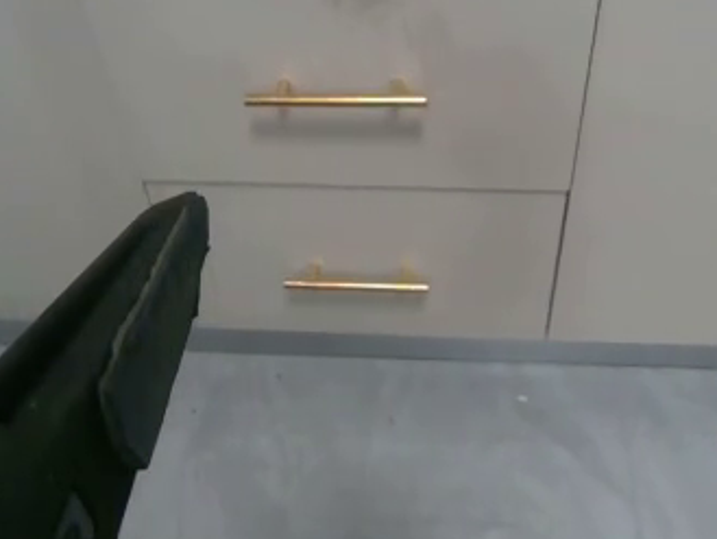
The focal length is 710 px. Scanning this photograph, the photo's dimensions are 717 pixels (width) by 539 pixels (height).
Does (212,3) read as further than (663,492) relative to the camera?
No

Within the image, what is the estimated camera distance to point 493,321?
32.97 inches

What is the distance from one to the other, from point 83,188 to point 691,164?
1.967ft

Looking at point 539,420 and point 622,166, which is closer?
point 622,166

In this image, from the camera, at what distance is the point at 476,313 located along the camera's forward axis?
2.710 feet

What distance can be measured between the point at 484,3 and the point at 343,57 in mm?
126

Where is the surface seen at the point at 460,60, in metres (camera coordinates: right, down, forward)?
(0.086, -0.174, 0.574)

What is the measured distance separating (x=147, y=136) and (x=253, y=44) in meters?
0.157

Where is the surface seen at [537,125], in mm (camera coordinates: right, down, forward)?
(161, -129, 615)

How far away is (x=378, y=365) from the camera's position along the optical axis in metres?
0.910

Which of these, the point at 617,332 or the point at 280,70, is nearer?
the point at 280,70

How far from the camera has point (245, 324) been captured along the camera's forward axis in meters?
0.892

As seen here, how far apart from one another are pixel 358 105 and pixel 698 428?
54.7cm

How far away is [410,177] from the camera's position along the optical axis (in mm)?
677

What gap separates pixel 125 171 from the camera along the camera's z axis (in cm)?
72.2

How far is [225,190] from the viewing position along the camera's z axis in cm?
72.3

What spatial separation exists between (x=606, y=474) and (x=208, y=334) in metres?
0.529

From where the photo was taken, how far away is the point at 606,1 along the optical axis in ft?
1.706

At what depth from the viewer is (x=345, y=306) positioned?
85.3 cm

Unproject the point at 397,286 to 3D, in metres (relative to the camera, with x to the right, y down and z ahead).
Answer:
(0.046, 0.019, 0.788)

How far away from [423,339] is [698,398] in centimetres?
34.3
